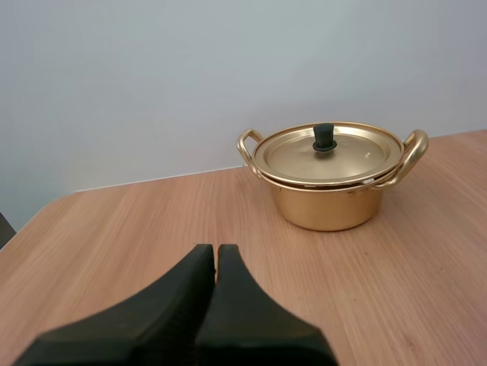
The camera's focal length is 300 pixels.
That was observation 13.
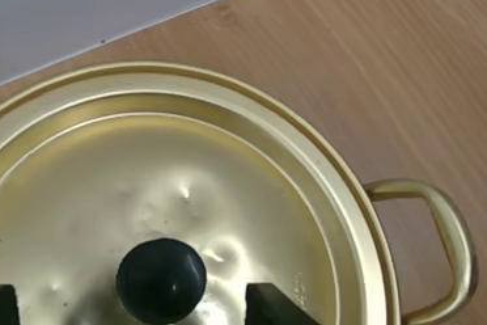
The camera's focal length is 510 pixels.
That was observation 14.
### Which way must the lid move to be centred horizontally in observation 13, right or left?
Left.

